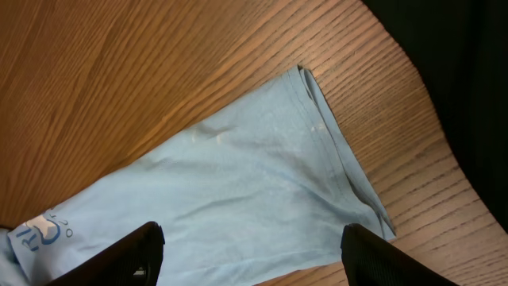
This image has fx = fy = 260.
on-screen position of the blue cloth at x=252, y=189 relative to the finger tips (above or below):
above
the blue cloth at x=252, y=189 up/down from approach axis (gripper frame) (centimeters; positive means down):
8.2
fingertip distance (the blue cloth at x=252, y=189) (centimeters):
16.9
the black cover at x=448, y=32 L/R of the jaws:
right
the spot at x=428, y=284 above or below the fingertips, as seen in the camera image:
below
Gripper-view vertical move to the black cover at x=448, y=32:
up
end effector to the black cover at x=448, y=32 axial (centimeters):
12.6
